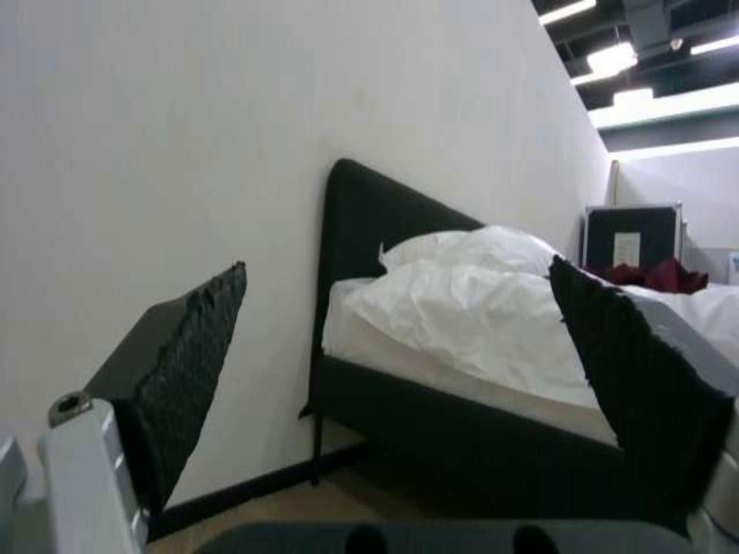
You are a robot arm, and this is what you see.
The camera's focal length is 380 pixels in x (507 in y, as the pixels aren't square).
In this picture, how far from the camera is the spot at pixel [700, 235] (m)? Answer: 3.88 meters.
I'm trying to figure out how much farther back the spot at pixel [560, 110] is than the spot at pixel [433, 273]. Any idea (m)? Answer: 1.92 meters.
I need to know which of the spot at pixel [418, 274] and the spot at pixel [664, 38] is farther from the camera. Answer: The spot at pixel [664, 38].
